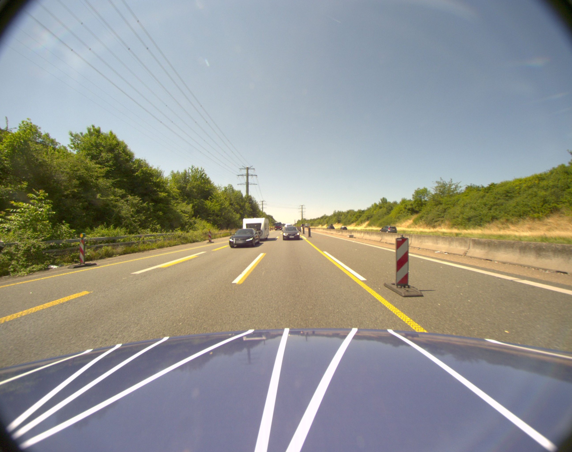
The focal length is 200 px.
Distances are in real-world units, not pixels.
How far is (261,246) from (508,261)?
1377cm

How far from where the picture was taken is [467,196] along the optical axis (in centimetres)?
3688

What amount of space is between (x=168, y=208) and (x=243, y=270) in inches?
838

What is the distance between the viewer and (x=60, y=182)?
1322 cm

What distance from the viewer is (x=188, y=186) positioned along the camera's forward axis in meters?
38.2

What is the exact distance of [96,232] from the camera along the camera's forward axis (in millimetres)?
14809

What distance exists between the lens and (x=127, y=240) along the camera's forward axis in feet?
45.5

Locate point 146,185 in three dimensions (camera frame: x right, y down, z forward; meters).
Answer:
(-16.72, -5.07, 23.92)

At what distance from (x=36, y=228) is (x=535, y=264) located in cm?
2027

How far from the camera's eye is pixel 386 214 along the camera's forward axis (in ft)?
217

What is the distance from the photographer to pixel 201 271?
7791mm

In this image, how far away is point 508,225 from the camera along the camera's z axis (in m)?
26.3

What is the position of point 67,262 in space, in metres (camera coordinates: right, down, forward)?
(-10.62, 1.68, 9.72)

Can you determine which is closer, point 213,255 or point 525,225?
point 213,255

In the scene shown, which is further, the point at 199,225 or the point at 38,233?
the point at 199,225

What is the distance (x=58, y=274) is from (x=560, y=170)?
4789cm

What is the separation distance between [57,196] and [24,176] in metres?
2.15

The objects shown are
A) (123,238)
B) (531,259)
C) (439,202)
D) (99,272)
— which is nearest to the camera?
(531,259)

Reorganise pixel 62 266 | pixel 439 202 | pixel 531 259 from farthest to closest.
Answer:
pixel 439 202
pixel 62 266
pixel 531 259

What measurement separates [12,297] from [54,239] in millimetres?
6690

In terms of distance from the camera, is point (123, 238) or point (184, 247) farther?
point (184, 247)

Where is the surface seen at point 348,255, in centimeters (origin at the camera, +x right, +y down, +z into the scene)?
(312, 141, 1028)

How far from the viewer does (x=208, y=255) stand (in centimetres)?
1232
